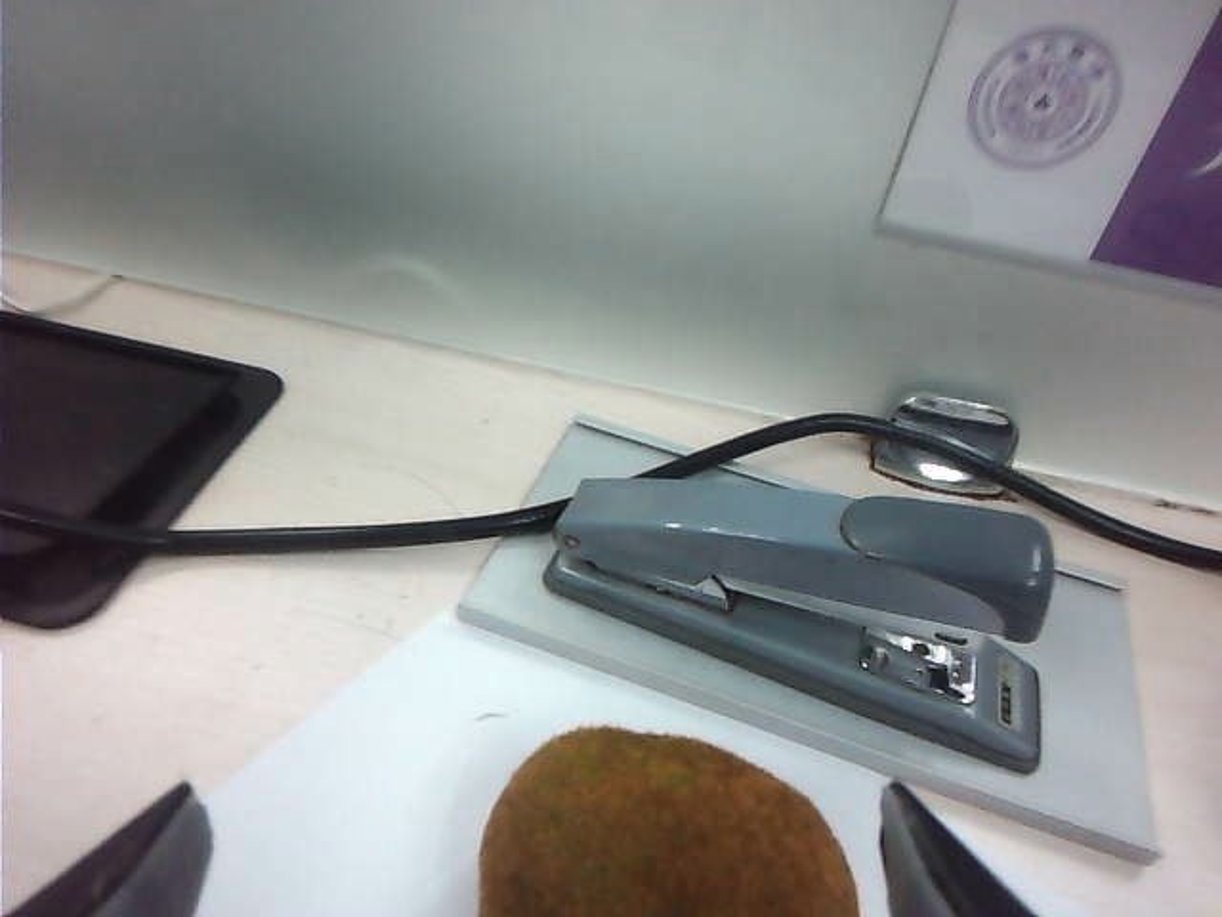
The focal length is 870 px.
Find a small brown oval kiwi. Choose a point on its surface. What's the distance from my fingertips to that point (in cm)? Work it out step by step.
Where the fingertips would meet: pixel (540, 794), depth ≈ 9.6 cm
Small brown oval kiwi: pixel (659, 831), depth ≈ 14.5 cm
Forward = object depth - fingertip depth = 14.5 - 9.6 = 4.9 cm
Right of the fingertips ≈ 1.5 cm
Down from the fingertips ≈ 2.5 cm
Distance = sqrt(forward^2 + right^2 + down^2) = sqrt(4.9^2 + 1.5^2 + 2.5^2) = 5.7 cm
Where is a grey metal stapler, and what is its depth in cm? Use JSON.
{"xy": [802, 585], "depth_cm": 21.3}
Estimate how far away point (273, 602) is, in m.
0.235
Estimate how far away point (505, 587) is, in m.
0.243
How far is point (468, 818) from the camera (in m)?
0.197
